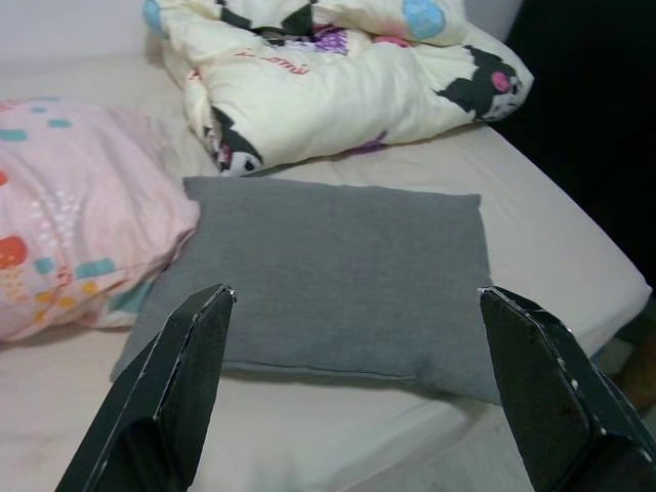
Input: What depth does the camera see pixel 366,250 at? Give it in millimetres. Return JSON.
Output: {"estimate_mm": 447}
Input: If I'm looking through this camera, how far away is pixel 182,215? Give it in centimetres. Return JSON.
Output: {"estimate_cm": 45.6}
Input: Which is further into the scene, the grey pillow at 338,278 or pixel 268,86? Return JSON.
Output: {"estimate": "pixel 268,86"}
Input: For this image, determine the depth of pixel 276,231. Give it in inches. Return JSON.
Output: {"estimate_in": 17.8}
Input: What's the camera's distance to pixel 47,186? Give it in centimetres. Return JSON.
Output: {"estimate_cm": 41.6}
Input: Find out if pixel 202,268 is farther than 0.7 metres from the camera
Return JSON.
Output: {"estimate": false}
